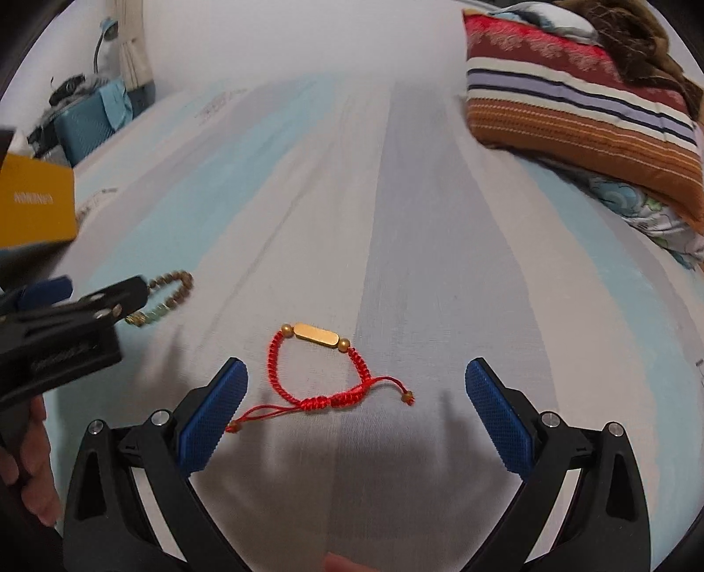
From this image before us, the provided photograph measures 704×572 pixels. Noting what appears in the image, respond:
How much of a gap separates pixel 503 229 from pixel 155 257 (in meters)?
0.370

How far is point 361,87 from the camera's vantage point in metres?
0.652

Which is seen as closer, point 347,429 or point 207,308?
point 347,429

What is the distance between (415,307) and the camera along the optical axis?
0.623 feet

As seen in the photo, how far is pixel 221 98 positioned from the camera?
625mm

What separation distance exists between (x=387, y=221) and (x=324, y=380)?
0.169 m

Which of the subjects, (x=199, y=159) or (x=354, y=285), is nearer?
(x=354, y=285)

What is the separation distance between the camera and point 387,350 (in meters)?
0.166

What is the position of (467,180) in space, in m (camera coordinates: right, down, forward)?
(0.156, -0.153, 0.347)

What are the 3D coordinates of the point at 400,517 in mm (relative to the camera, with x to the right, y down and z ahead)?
(21, 118, 99)

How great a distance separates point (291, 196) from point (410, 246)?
0.145 m

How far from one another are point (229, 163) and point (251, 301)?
0.935 ft

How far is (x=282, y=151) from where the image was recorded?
14.73 inches

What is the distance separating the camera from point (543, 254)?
0.246 meters

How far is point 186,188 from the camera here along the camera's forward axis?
301 mm

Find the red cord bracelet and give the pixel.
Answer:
[324,370]

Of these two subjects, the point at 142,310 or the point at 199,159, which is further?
the point at 199,159

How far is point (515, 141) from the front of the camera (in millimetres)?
444
